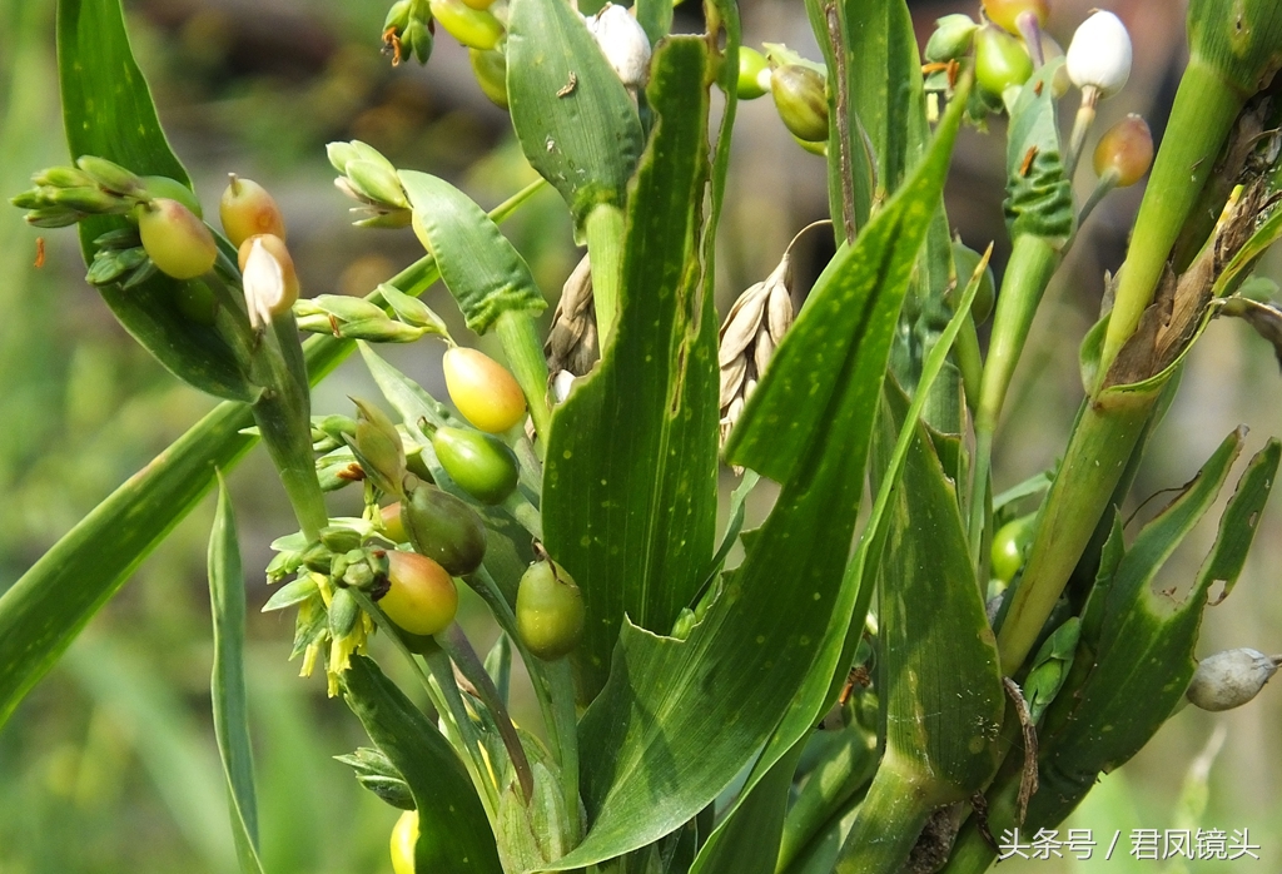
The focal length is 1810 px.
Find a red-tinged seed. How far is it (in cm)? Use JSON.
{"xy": [418, 594], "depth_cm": 19.1}
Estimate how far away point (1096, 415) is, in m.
0.215
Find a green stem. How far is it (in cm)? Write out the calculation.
Location: (1005, 357)
Edge pixels: (972, 554), (1033, 236)
Span in the image = √((1033 - 972)² + (554 - 236)²) = 324 px
Actual span ≈ 4.1 cm
Distance = focal length · actual span / span in the image = 1810 · 4.1 / 324 = 22.9 cm
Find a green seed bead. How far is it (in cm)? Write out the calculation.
Location: (548, 610)
Edge pixels: (543, 560), (553, 658)
Span in the image = √((553 - 543)² + (658 - 560)²) = 99 px
Actual span ≈ 1.1 cm
Distance = focal length · actual span / span in the image = 1810 · 1.1 / 99 = 20.1 cm
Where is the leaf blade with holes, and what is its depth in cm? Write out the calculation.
Location: (786, 549)
Edge pixels: (611, 857), (960, 118)
Span in the image = √((960 - 611)² + (857 - 118)²) = 817 px
Actual span ≈ 8.8 cm
Distance = focal length · actual span / span in the image = 1810 · 8.8 / 817 = 19.5 cm
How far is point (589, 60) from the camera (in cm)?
20.5
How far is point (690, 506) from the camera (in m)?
0.202
